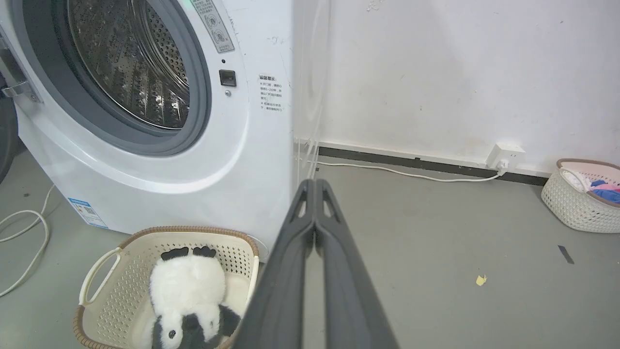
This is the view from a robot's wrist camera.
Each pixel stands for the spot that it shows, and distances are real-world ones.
The spot at pixel (x=72, y=256) lies at a distance from the spot at pixel (x=399, y=73) of about 43 in.
The spot at pixel (x=351, y=85) is at a depth of 32 in.
Measured from the camera, the spot at pixel (x=70, y=217) is 28 in away.
From the camera's viewpoint, the farther of the spot at pixel (x=408, y=52) and the spot at pixel (x=492, y=197) is the spot at pixel (x=492, y=197).
Taking depth into account, the spot at pixel (x=402, y=88) and the spot at pixel (x=492, y=197) are 21 in apart.
The distance of the spot at pixel (x=408, y=52) from the spot at pixel (x=70, y=217) is about 46 in.
In camera coordinates, the spot at pixel (x=402, y=88) has a depth of 31 in.
Looking through the camera, the spot at pixel (x=72, y=256) is about 24 in away.
